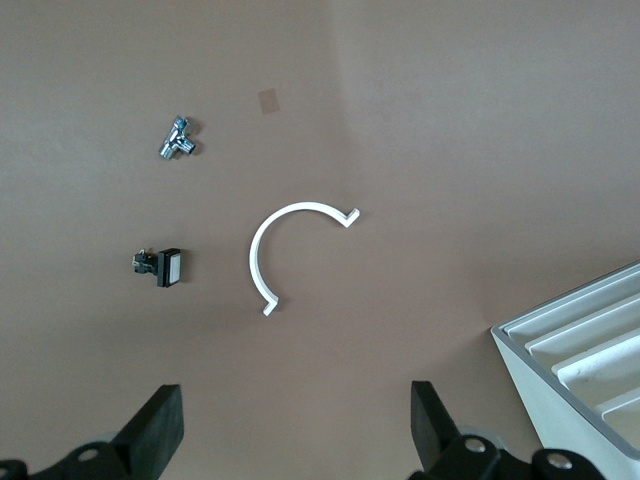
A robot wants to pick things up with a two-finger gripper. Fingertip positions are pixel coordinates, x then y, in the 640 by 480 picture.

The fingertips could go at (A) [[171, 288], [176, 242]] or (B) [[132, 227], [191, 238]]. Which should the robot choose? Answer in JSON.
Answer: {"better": "A", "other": "misses"}

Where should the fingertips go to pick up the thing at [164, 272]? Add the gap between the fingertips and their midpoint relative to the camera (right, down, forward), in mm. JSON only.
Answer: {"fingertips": [[162, 289], [166, 239]], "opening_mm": 75, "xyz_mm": [-227, 29, 552]}

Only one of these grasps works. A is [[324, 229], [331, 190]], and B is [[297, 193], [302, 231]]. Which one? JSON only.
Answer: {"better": "A", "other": "off_balance"}

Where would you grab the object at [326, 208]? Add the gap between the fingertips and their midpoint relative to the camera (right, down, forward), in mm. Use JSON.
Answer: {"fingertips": [[327, 192], [329, 229]], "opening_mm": 53, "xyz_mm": [8, -47, 545]}

